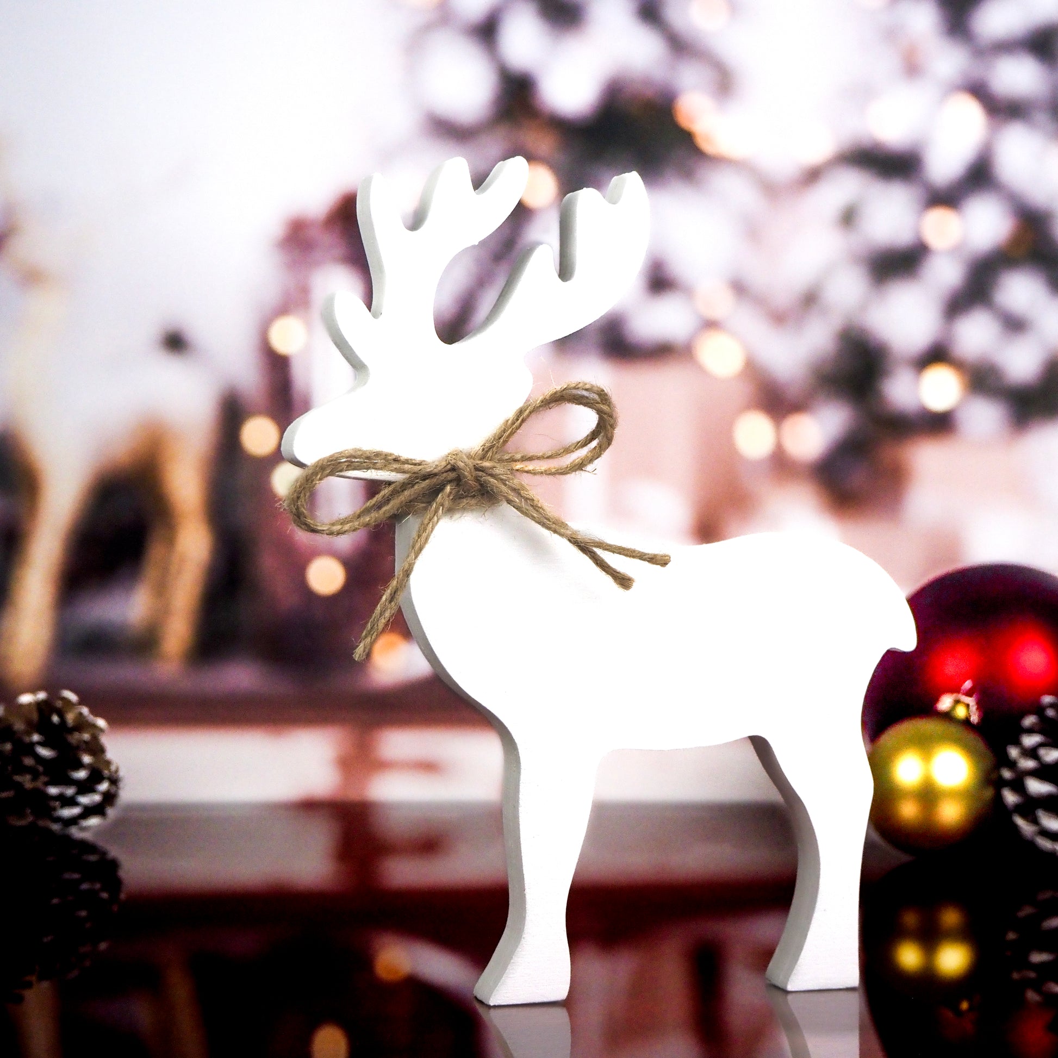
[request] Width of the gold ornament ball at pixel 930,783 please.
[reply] 4.0 cm
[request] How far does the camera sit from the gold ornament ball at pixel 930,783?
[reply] 56.0 cm
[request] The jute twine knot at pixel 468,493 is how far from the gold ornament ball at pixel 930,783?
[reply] 20.6 cm
